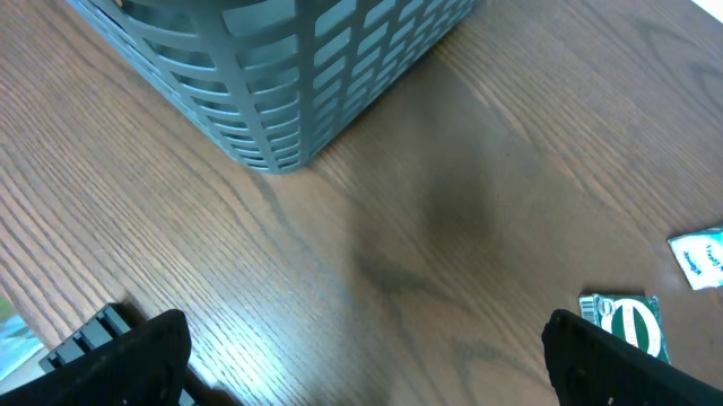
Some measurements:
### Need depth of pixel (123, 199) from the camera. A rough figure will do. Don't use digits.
thirty-three centimetres

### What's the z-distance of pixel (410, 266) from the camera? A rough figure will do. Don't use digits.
thirty-four centimetres

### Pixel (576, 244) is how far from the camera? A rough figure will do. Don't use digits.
thirty-seven centimetres

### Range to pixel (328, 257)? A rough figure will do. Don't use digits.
thirty-four centimetres

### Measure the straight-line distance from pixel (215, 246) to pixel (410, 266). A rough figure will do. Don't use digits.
eighteen centimetres

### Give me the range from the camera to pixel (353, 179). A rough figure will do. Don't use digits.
thirty-six centimetres

